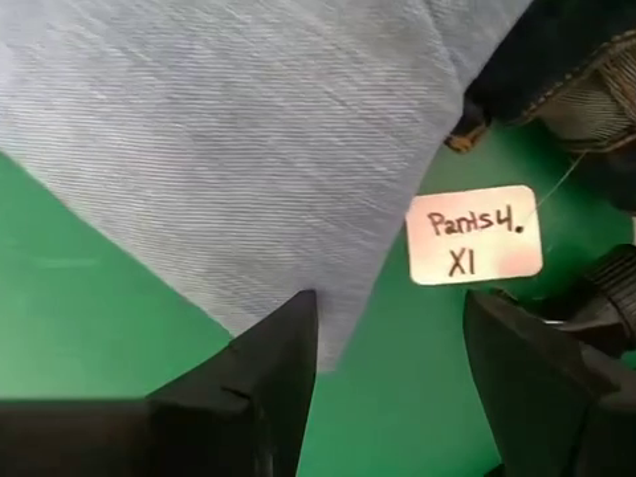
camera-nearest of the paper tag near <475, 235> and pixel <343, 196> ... pixel <343, 196>
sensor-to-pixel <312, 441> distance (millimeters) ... 170
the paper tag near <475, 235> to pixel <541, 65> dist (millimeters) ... 69
